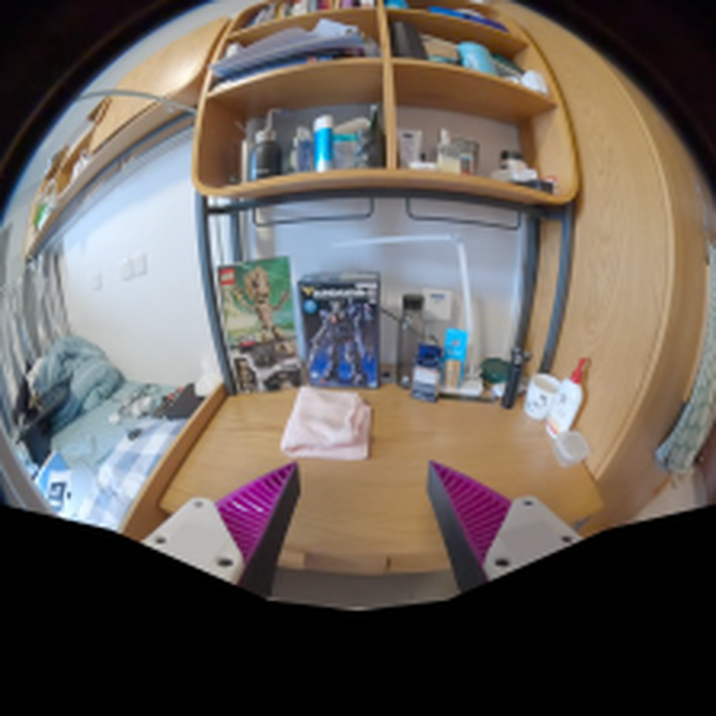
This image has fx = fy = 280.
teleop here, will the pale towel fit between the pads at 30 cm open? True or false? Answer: True
